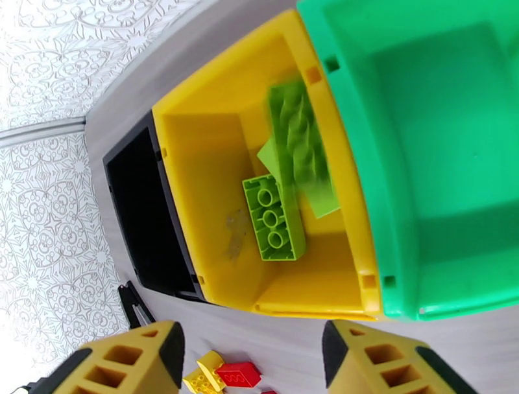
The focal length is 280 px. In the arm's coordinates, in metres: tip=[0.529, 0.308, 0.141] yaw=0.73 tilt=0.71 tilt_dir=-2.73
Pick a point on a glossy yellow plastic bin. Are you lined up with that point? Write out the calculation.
Glossy yellow plastic bin: pixel (194, 168)
Spot straight below the gripper: (368, 234)
Error right in the picture: about -0.102 m
Error up in the picture: about 0.044 m
Picture right, in the arm's axes = (cos(yaw), sin(yaw)) = (cos(0.73), sin(0.73)) = (0.745, 0.667)
Picture up, in the arm's axes = (-sin(yaw), cos(yaw)) = (-0.667, 0.745)
Move = error right * picture right + error up * picture up = -0.102 * (0.745, 0.667) + 0.044 * (-0.667, 0.745) = (-0.105, -0.035) m
Goal = tip + move = (0.529, 0.308) + (-0.105, -0.035) = (0.424, 0.273) m
Distance to move = sqrt((-0.105)^2 + (-0.035)^2) = 0.111 m
Lined up (within 0.02 m)? 0.111 >= 0.02, so no
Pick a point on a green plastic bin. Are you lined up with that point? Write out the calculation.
Green plastic bin: pixel (441, 162)
Spot straight below the gripper: (368, 234)
Error right in the picture: about 0.046 m
Error up in the picture: about 0.057 m
Picture right, in the arm's axes = (cos(yaw), sin(yaw)) = (cos(0.73), sin(0.73)) = (0.745, 0.667)
Picture up, in the arm's axes = (-sin(yaw), cos(yaw)) = (-0.667, 0.745)
Move = error right * picture right + error up * picture up = 0.046 * (0.745, 0.667) + 0.057 * (-0.667, 0.745) = (-0.004, 0.073) m
Goal = tip + move = (0.529, 0.308) + (-0.004, 0.073) = (0.525, 0.381) m
Distance to move = sqrt((-0.004)^2 + 0.073^2) = 0.073 m
Lined up (within 0.02 m)? 0.073 >= 0.02, so no
